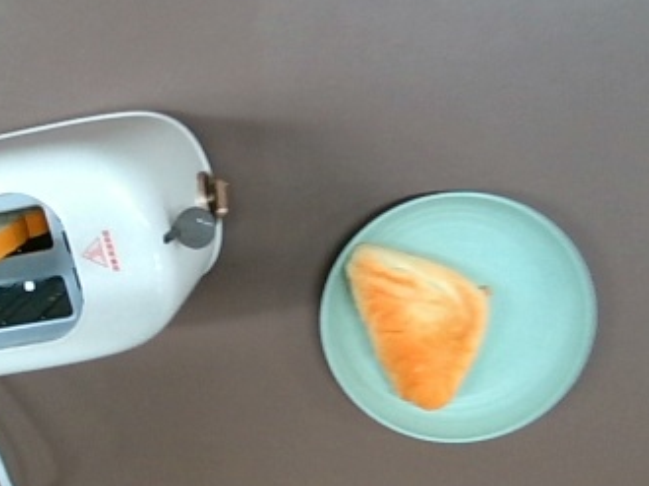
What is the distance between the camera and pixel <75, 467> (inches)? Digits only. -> 25.4
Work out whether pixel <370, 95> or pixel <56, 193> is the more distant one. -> pixel <370, 95>
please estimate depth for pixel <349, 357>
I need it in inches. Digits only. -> 23.3
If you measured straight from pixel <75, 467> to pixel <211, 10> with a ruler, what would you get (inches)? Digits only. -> 15.7
